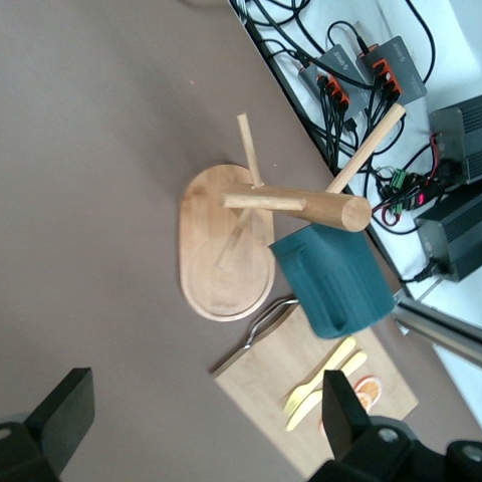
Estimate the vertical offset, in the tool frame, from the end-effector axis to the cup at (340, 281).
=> Move 21 mm up.
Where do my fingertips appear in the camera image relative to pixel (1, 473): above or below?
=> In the camera image, the fingertips are above pixel (1, 473).
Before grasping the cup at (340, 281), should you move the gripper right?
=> yep
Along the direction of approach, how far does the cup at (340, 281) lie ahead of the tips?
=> That'd be 148 mm.
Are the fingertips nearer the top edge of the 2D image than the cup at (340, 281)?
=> Nope.
